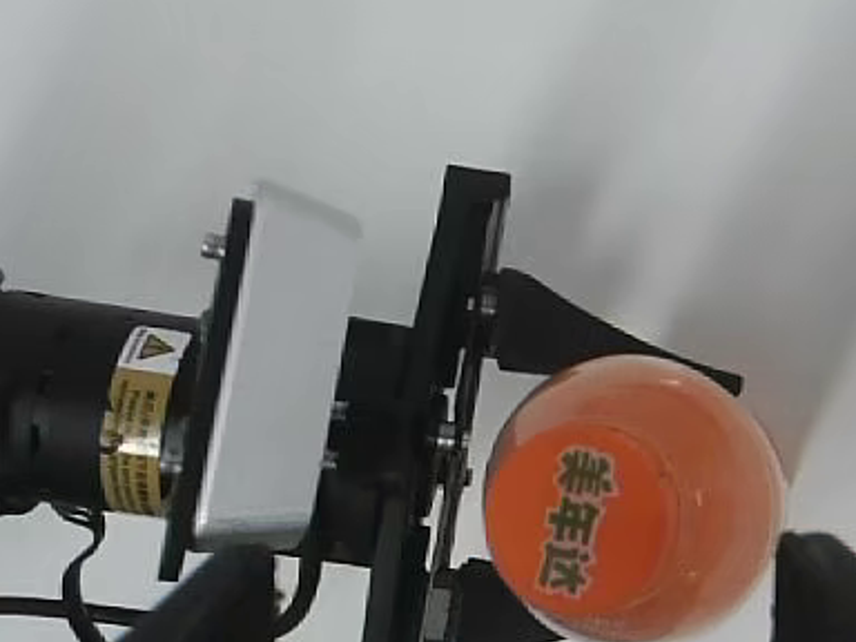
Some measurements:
**Question:** A vertical line sweeps across the photo from right to left. Which does it reach last, the bottle seen at <631, 478> or the label seen at <141, 384>?
Options: the label | the bottle
**Answer:** the label

**Question:** If pixels are streamed from the bottom row upward, does the orange cap seen at <582, 502> arrive after the label seen at <141, 384>?
Options: no | yes
**Answer:** no

**Question:** If the image were flipped vertically, which would be further left, the orange cap seen at <582, 502> or the label seen at <141, 384>?
Options: the orange cap | the label
**Answer:** the label

**Question:** Assuming x increases rightward, does the bottle seen at <631, 478> have a larger x-coordinate than the image's centre pixel?
Options: no | yes
**Answer:** yes

